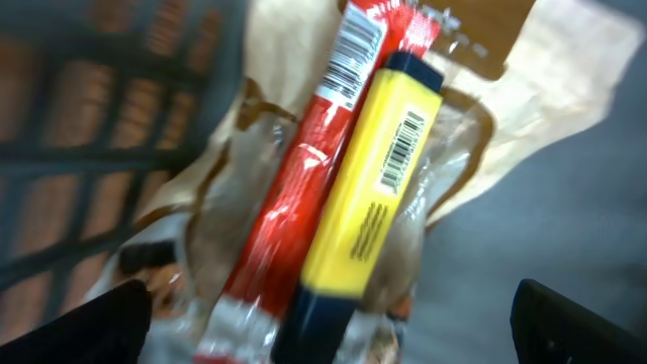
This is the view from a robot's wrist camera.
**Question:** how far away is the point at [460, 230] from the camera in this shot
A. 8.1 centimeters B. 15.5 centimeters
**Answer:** B

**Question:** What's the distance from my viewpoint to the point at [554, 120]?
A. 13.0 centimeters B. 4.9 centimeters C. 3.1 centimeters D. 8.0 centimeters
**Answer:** A

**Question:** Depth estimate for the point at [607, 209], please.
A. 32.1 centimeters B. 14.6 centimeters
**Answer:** B

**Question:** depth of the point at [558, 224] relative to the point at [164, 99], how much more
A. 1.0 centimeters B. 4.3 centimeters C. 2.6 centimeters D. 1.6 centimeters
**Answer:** C

